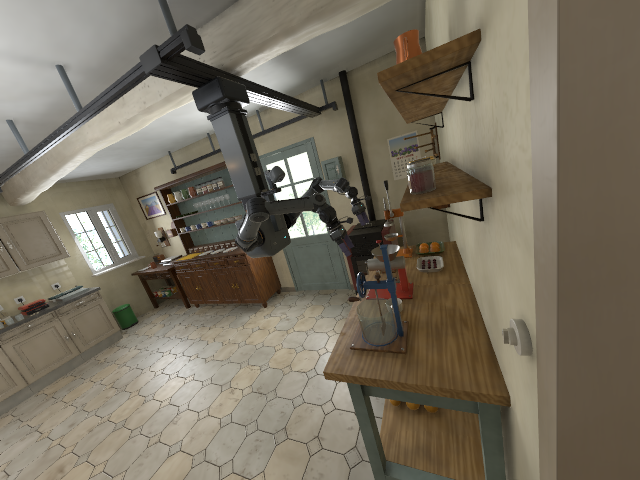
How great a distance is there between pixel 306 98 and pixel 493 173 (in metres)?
2.643

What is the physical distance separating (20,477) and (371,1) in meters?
4.004

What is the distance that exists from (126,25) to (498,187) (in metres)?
1.754

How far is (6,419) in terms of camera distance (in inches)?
101.64

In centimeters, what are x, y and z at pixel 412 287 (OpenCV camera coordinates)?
(53.7, 27.6, 137.3)

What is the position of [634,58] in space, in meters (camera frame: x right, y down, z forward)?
(0.284, -0.164, 0.214)

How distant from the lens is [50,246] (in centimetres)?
331.4

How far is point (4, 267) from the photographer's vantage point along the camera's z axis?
2.945 m

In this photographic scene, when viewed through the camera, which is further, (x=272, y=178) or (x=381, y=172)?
(x=381, y=172)

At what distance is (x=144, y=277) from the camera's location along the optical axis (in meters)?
4.403

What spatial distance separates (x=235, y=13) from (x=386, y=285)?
154.4 centimetres

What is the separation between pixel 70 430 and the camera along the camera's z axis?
86.23 inches

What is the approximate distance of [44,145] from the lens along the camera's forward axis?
1579 mm

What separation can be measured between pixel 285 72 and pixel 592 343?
2.496 meters

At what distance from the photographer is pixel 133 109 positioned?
1.652 metres

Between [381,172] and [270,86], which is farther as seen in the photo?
[381,172]

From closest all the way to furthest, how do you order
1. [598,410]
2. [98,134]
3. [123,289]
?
[598,410], [98,134], [123,289]

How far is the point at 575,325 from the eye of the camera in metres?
0.303

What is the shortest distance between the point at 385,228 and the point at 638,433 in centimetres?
210.1

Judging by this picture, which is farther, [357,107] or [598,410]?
[357,107]

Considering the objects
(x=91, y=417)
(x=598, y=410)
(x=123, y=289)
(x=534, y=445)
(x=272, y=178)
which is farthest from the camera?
(x=123, y=289)

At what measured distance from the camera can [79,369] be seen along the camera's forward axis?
3185mm

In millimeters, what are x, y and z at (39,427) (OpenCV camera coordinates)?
(-2765, 1848, 2332)
